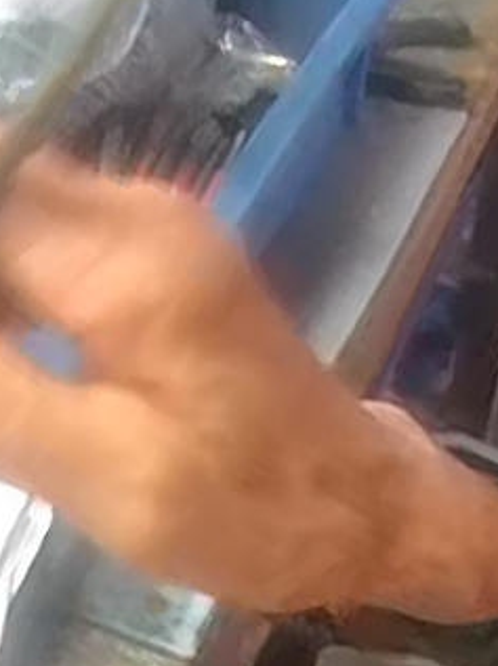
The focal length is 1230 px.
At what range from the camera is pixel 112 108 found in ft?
1.465

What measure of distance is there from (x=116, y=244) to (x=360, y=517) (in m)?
0.064

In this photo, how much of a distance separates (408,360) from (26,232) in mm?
1181

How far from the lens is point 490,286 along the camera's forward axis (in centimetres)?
123.5

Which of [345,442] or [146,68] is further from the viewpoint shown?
[146,68]

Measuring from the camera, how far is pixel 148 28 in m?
0.451

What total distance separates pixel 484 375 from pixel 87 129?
3.090 feet

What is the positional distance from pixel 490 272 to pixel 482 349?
11.3 cm

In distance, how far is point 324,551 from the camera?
204mm

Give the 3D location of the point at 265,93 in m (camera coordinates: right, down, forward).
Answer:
(0.007, -0.103, 0.533)

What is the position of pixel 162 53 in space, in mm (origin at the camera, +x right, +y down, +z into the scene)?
(-33, -106, 465)

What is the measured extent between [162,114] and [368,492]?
283mm

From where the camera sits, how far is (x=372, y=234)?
0.545m

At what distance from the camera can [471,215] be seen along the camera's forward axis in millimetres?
1167

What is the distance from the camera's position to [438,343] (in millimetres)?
1318

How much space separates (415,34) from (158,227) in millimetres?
515

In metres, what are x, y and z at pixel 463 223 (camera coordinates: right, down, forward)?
(0.203, -0.104, 1.186)

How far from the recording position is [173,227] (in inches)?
7.22

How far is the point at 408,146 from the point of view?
0.587m
